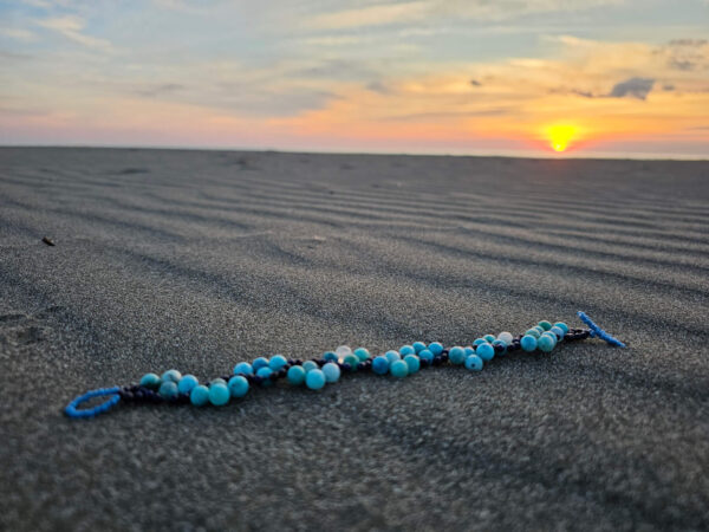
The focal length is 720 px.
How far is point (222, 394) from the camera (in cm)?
21.1
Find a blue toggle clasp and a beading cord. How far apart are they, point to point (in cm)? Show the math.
Blue toggle clasp: at (98, 407), depth: about 20.3 cm
Beading cord: at (333, 368), depth: about 22.9 cm
Offset in the image plane: about 6.6 cm
Depth offset = 22.9 - 20.3 = 2.6 cm
Distance = sqrt(offset in the image plane^2 + depth offset^2) = sqrt(6.6^2 + 2.6^2) = 7.1 cm
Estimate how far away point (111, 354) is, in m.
0.239
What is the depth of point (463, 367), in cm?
24.4
